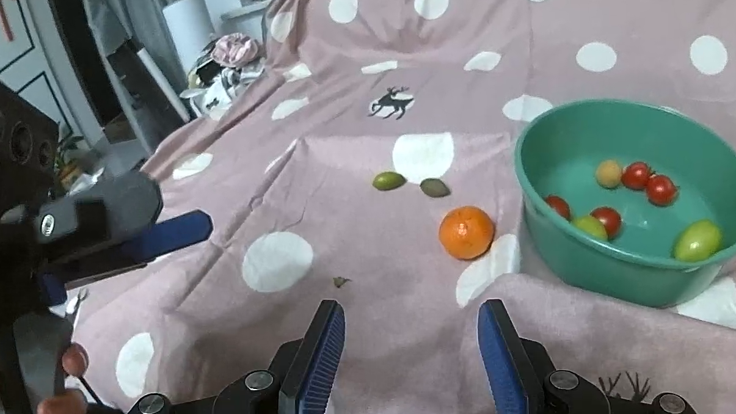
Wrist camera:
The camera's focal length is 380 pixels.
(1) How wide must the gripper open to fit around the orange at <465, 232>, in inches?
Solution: 1.8 inches
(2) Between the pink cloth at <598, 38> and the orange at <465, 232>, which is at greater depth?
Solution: The pink cloth
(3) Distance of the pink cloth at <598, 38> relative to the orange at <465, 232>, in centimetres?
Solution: 49.1 centimetres
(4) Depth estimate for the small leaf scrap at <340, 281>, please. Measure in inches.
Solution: 12.4 inches
